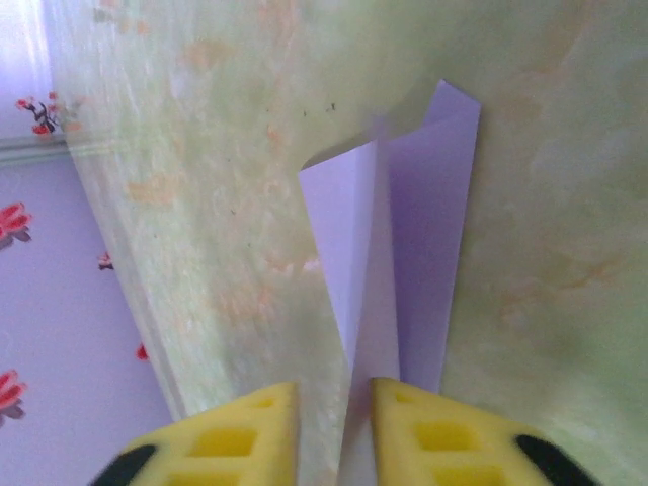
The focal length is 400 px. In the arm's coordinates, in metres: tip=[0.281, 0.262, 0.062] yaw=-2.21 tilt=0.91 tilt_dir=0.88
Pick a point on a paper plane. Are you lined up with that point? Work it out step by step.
Paper plane: at (405, 253)
Going straight down, the gripper lands at: (461, 320)
Error right in the picture ≈ -0.017 m
Error up in the picture ≈ 0.019 m
Picture right, in the arm's axes = (cos(yaw), sin(yaw)) = (cos(-2.21), sin(-2.21)) = (-0.597, -0.803)
Picture up, in the arm's axes = (-sin(yaw), cos(yaw)) = (0.803, -0.597)
Move = error right × picture right + error up × picture up = -0.017 × (-0.597, -0.803) + 0.019 × (0.803, -0.597) = (0.025, 0.002) m
Goal = tip + move = (0.281, 0.262) + (0.025, 0.002) = (0.306, 0.264) m
Length of the move = √(0.025² + 0.002²) = 0.025 m
Lined up (within 0.02 m)? 0.025 ≥ 0.02, so no
